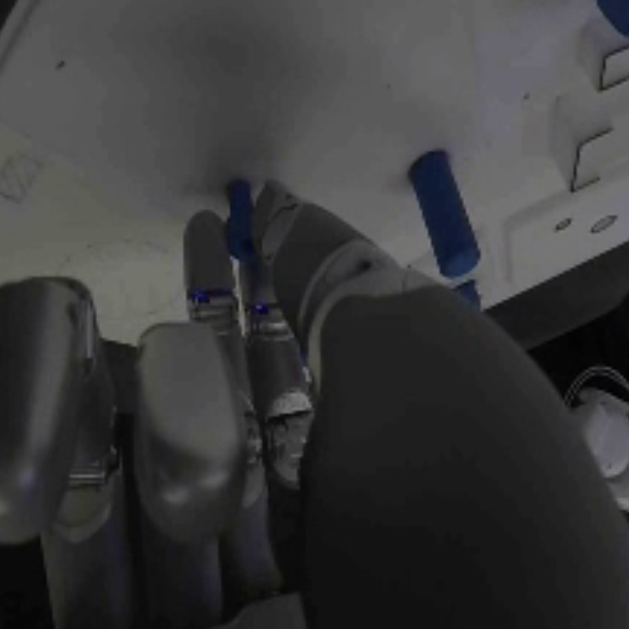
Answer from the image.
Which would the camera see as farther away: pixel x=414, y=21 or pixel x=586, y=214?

pixel x=586, y=214

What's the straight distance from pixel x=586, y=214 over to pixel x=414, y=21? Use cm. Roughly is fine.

about 20 cm

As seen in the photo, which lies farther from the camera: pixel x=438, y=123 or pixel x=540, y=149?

pixel x=540, y=149

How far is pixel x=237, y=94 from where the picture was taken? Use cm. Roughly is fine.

about 10 cm

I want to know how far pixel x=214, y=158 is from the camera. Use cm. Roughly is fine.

about 11 cm

